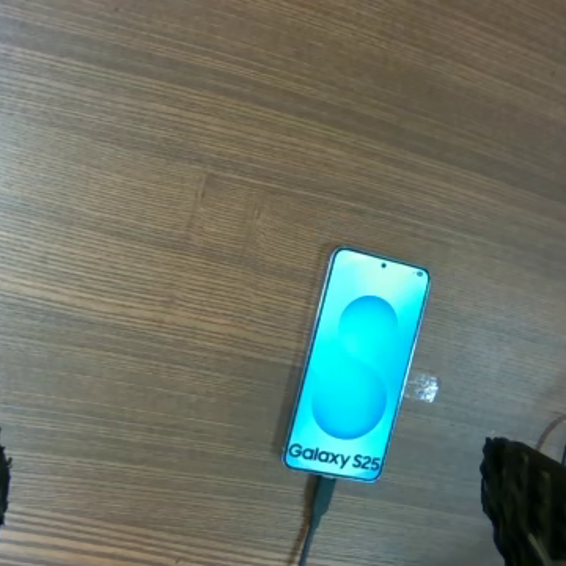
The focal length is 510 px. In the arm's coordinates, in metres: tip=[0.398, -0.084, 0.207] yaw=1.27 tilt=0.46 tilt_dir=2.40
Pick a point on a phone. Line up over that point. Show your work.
Phone: pixel (373, 299)
Where the gripper would land: (179, 323)
Gap right in the picture ≈ 0.123 m
Gap up in the picture ≈ 0.014 m
Picture right, in the arm's axes = (cos(yaw), sin(yaw)) = (cos(1.27), sin(1.27)) = (0.296, 0.955)
Picture up, in the arm's axes = (-sin(yaw), cos(yaw)) = (-0.955, 0.296)
Move = gap right · picture right + gap up · picture up = 0.123 · (0.296, 0.955) + 0.014 · (-0.955, 0.296) = (0.023, 0.122) m
Goal = tip + move = (0.398, -0.084) + (0.023, 0.122) = (0.421, 0.038) m
Length of the move = √(0.023² + 0.122²) = 0.124 m
Lined up before moving (within 0.02 m)? 0.124 ≥ 0.02, so no
